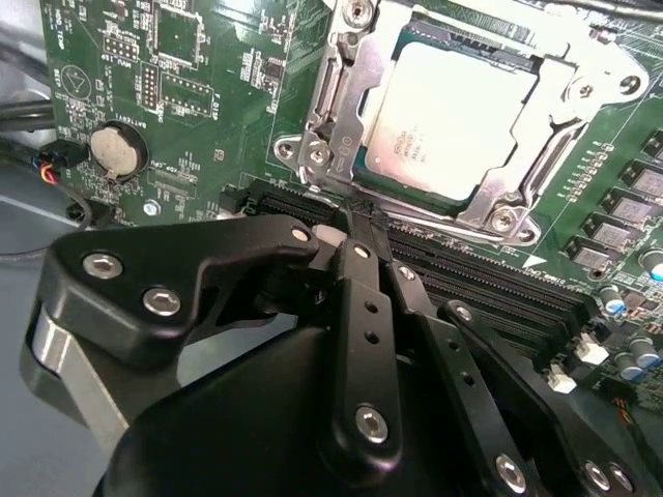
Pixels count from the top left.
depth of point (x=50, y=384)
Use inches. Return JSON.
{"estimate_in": 2.9}
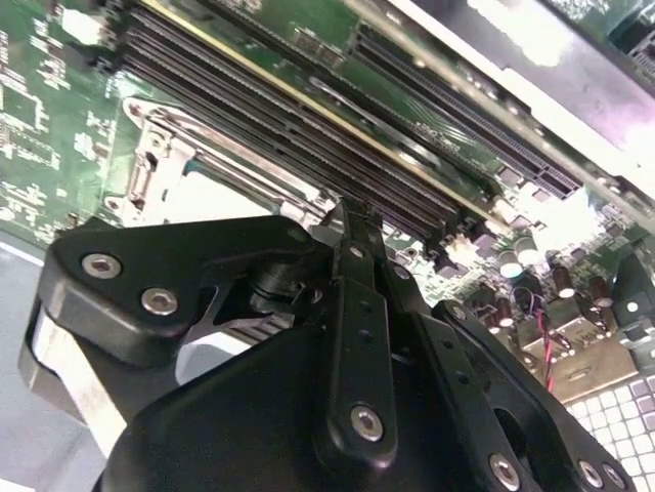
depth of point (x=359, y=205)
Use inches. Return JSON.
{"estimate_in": 5.8}
